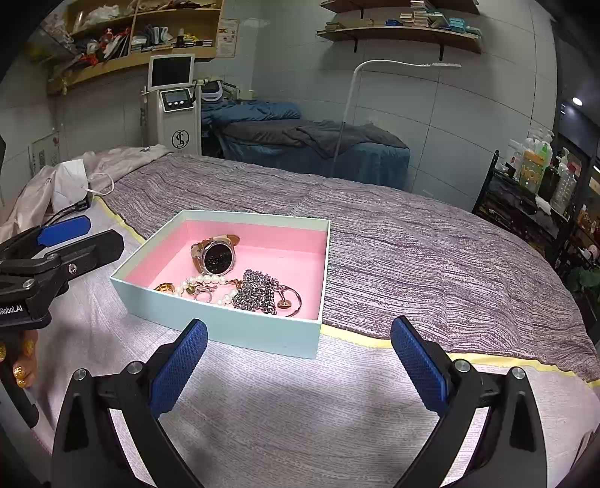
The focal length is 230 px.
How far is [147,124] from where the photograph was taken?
1.159 m

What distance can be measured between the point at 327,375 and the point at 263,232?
0.603ft

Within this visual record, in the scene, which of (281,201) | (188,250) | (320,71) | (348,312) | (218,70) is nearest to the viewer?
(348,312)

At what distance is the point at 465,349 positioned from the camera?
0.519 ft

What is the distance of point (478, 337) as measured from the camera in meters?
0.164

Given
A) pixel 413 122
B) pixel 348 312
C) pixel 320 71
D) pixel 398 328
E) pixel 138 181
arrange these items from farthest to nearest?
pixel 320 71 > pixel 413 122 > pixel 138 181 > pixel 348 312 > pixel 398 328

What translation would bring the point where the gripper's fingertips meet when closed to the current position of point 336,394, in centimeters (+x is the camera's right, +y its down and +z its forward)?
(2.5, 6.4, 1.2)

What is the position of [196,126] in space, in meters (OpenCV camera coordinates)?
(-0.725, -0.892, 1.325)

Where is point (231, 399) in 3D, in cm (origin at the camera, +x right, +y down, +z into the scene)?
(-4.9, 10.4, 13.5)

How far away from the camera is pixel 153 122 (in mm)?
1124

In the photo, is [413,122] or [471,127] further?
[413,122]

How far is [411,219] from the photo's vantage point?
14.13 inches

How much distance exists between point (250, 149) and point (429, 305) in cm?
135.0

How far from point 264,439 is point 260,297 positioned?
0.135 m

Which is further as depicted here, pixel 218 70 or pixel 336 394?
pixel 218 70

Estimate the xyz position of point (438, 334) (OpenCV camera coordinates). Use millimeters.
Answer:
(130, 76, 177)

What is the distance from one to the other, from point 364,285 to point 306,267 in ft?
0.226

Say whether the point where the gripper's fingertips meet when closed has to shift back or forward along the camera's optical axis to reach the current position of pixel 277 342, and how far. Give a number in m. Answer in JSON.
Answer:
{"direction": "forward", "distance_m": 0.031}

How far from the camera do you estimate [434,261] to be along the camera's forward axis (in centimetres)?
26.9

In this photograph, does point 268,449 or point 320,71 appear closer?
point 268,449

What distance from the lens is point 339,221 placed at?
353mm

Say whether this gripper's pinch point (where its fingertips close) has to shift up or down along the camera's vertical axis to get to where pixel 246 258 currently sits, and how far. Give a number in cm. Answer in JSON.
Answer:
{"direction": "up", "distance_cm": 3.1}

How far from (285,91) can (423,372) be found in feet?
8.186

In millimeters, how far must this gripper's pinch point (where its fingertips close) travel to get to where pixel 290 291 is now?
104

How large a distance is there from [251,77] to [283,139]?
2.119m

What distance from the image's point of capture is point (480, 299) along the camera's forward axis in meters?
0.211

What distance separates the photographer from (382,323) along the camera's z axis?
0.643 ft
